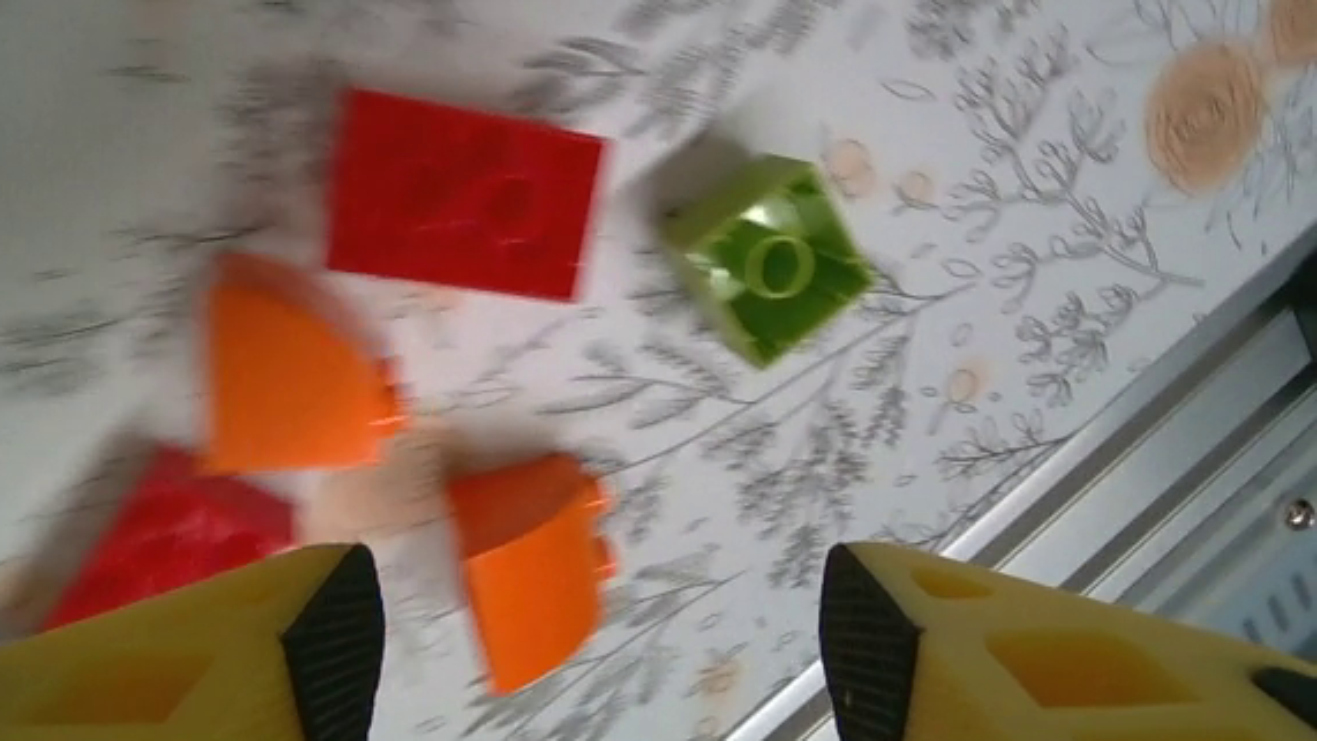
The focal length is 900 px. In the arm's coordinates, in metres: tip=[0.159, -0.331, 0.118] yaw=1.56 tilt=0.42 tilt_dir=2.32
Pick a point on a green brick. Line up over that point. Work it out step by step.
Green brick: pixel (766, 255)
Spot straight below the gripper: (451, 347)
Gap right in the picture ≈ 0.061 m
Gap up in the picture ≈ 0.020 m
Picture right, in the arm's axes = (cos(yaw), sin(yaw)) = (cos(1.56), sin(1.56)) = (0.011, 1.000)
Picture up, in the arm's axes = (-sin(yaw), cos(yaw)) = (-1.000, 0.011)
Move = gap right * picture right + gap up * picture up = 0.061 * (0.011, 1.000) + 0.020 * (-1.000, 0.011) = (-0.019, 0.061) m
Target = tip + move = (0.159, -0.331) + (-0.019, 0.061) = (0.140, -0.270) m
Length of the move = sqrt((-0.019)^2 + 0.061^2) = 0.064 m
Lined up before the move (within 0.02 m)? 0.064 >= 0.02, so no
